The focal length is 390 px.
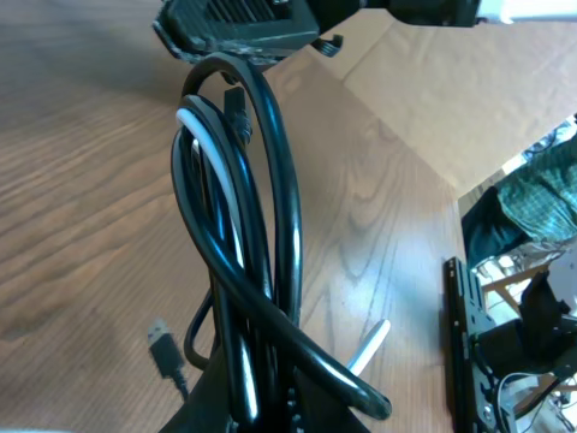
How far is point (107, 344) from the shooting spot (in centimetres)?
25.1

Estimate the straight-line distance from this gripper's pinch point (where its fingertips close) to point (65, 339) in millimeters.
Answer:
199

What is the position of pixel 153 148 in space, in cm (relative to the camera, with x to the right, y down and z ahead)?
(-13.8, -6.9, 39.1)

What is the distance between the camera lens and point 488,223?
61.16 inches

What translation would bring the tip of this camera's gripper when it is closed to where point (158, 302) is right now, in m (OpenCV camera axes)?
(-0.093, 0.032, 0.198)

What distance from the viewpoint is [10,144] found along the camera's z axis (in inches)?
11.37

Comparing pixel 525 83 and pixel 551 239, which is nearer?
pixel 525 83

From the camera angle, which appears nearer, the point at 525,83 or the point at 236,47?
the point at 236,47

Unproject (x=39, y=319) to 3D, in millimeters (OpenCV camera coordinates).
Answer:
(-156, 64, 233)

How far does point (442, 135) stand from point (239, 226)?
0.95 meters

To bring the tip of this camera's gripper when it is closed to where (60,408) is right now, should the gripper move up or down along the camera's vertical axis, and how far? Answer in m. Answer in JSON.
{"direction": "down", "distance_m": 0.076}

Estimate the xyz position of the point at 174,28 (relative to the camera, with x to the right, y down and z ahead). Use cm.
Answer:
(-4.2, -7.0, 14.1)

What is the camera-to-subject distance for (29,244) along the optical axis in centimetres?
25.5

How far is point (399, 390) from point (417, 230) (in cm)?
34.5

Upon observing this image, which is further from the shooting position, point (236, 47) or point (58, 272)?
point (58, 272)

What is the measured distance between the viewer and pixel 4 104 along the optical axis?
0.31 m

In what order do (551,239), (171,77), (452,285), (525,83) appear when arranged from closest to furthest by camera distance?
1. (171,77)
2. (452,285)
3. (525,83)
4. (551,239)

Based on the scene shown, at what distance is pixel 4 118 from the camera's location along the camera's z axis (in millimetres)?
299

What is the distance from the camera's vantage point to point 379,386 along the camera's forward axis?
396 millimetres

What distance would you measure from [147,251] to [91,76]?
0.21 metres

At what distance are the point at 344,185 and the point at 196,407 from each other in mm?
573

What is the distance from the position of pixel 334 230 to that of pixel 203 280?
23.3cm

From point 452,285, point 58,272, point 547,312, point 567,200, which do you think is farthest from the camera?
point 567,200

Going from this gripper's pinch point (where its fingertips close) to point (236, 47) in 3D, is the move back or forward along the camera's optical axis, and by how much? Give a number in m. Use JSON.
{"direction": "forward", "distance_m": 0.070}

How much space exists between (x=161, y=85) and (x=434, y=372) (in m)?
0.47

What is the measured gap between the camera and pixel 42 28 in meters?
0.39

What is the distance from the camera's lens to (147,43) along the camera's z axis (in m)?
0.50
